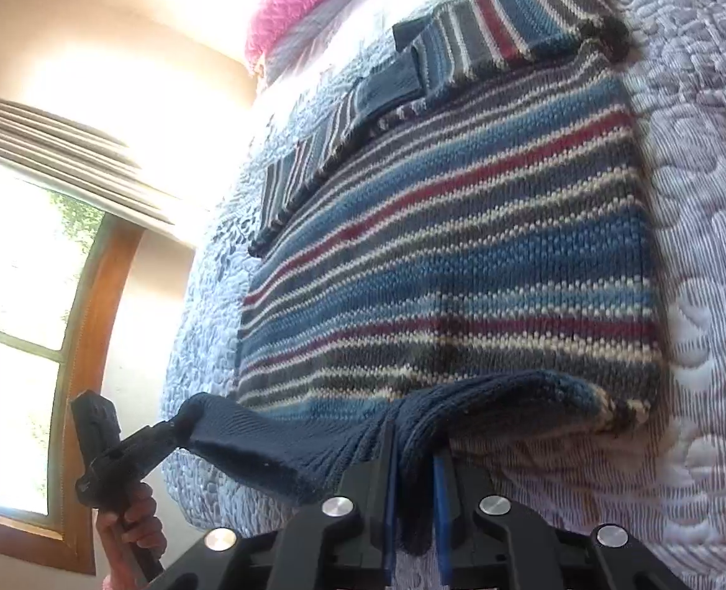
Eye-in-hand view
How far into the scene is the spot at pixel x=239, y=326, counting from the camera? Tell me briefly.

Depth: 22.2 in.

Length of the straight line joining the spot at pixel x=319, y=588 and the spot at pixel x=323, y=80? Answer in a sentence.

I get 30.3 in.

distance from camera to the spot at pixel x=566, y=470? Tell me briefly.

Depth: 5.5 in.

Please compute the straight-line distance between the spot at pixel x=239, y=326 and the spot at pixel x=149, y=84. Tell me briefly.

About 69.0 in.

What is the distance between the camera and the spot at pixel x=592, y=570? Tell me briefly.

Somewhere near 2.0 in.

